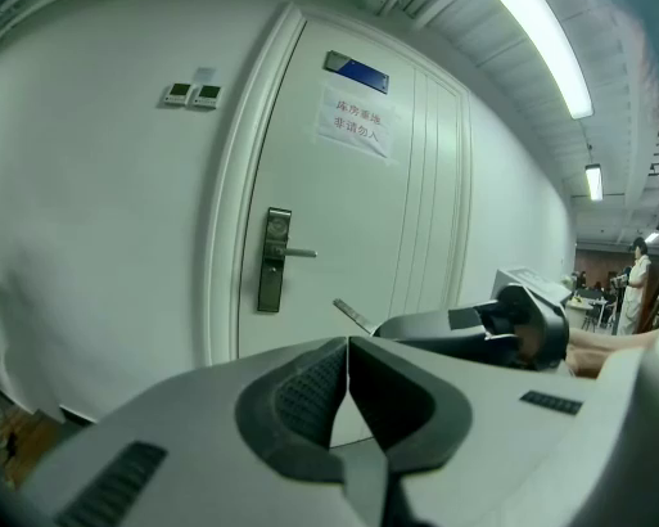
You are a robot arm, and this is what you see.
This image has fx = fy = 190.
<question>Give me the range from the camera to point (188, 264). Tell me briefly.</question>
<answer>Approximately 52.4 cm.</answer>
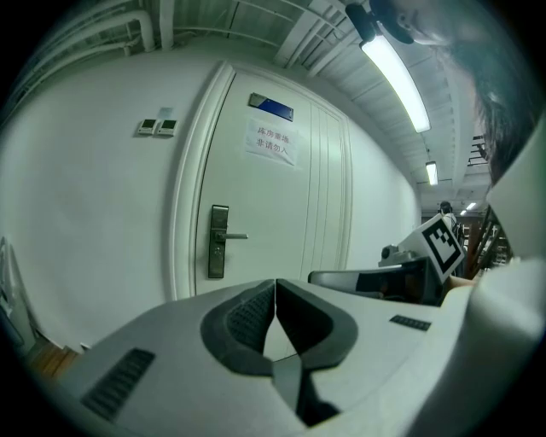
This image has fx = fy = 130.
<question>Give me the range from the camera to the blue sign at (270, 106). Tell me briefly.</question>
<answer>Approximately 63.2 cm.</answer>
